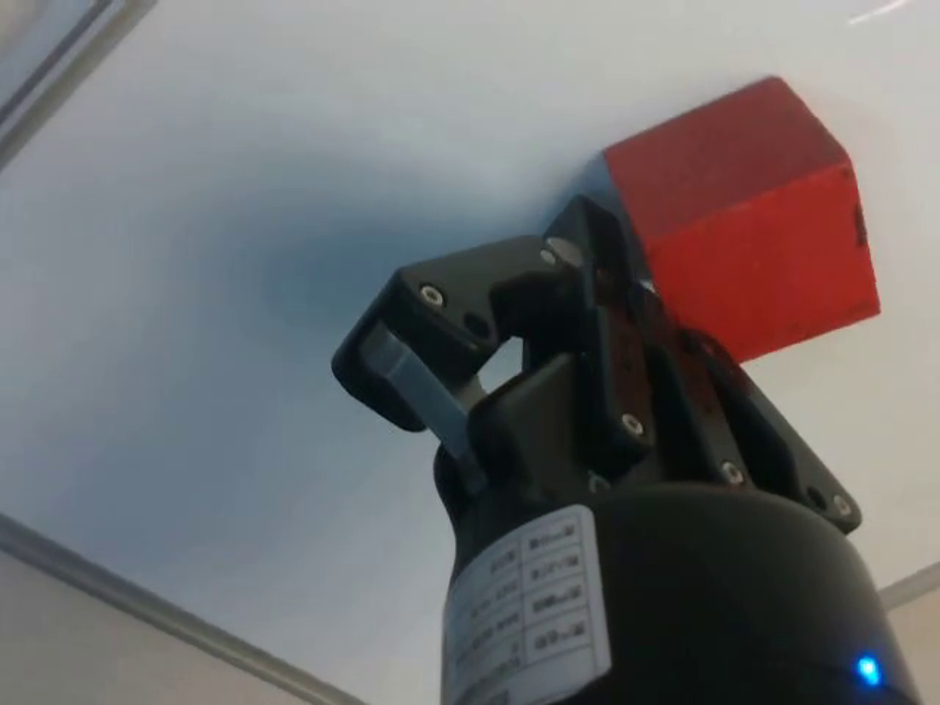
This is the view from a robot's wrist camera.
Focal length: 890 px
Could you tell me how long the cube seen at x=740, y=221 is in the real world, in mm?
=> 67
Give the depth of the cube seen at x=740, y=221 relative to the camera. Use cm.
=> 20.1
